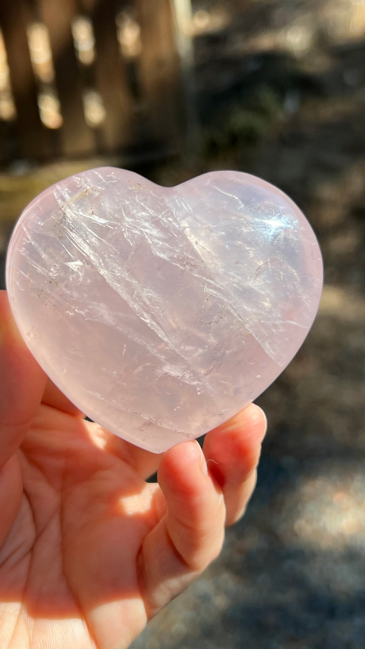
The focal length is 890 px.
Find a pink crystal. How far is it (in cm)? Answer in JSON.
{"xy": [162, 297], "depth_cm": 23.2}
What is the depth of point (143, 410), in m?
0.236
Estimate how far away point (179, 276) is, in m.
0.234
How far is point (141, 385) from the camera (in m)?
0.233
